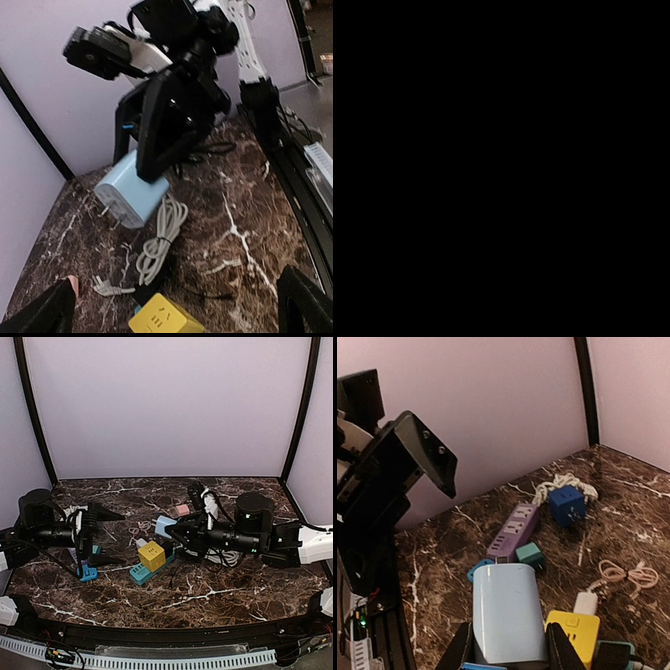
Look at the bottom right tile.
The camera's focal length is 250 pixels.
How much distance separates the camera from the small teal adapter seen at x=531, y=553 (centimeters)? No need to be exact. About 44 cm.
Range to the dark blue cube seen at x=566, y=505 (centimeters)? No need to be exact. About 49 cm.
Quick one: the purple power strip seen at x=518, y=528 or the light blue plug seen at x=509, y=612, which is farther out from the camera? The purple power strip.
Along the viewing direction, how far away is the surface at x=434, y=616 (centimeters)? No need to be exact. About 40 cm.
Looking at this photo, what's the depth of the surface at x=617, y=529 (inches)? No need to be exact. About 18 in.
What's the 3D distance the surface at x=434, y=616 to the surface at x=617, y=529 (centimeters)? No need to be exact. About 38 cm.
